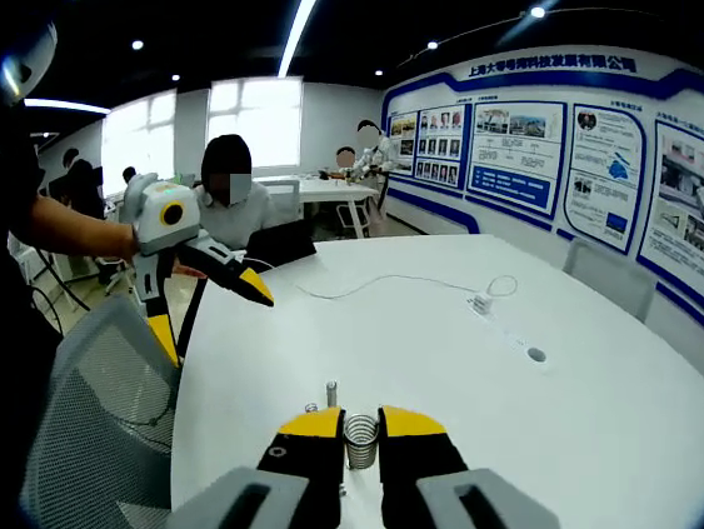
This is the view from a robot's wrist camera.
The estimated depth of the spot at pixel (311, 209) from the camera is 288.1 cm.
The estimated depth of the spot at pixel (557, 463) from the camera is 18.0 cm.
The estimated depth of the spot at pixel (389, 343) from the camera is 42.8 cm.
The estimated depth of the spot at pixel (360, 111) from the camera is 429.6 cm.
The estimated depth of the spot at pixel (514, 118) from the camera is 186.8 cm.
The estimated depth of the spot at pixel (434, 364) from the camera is 37.8 cm.
